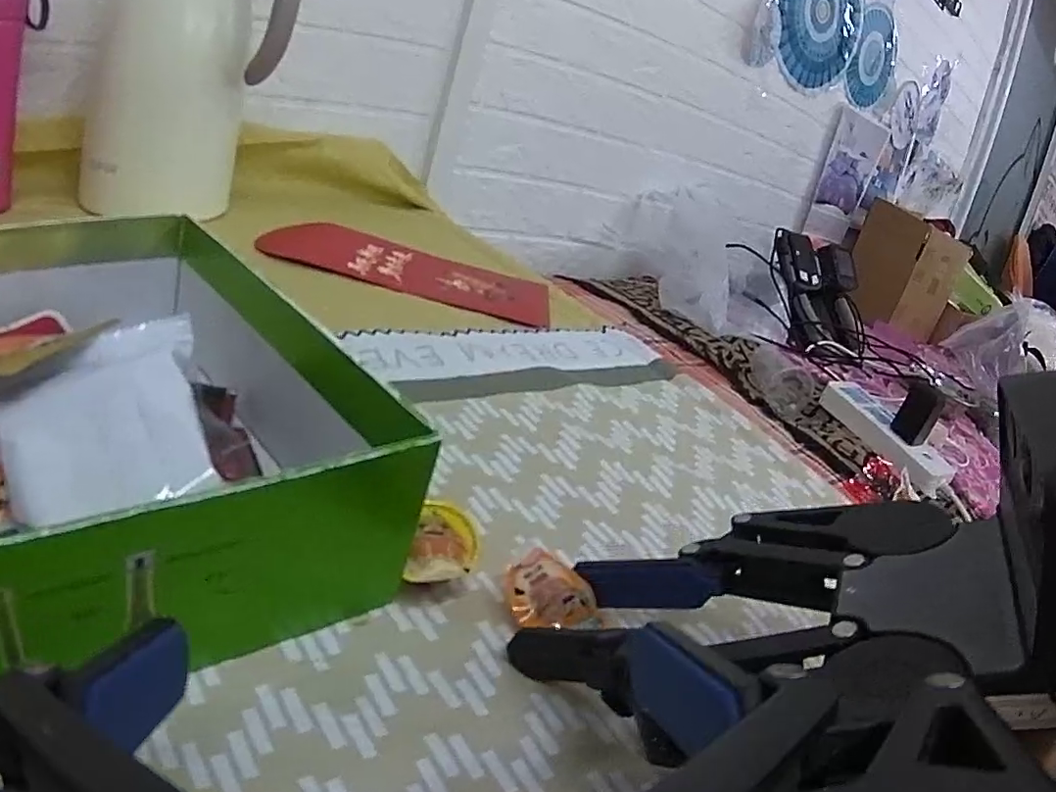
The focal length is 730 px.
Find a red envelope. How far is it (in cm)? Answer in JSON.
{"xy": [333, 248], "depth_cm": 53.7}
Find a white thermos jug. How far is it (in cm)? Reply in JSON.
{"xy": [164, 115], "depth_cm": 48.4}
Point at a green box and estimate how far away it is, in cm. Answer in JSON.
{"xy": [300, 549], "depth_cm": 19.8}
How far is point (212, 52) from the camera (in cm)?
47.5
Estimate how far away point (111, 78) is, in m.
0.471
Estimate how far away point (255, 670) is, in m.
0.212
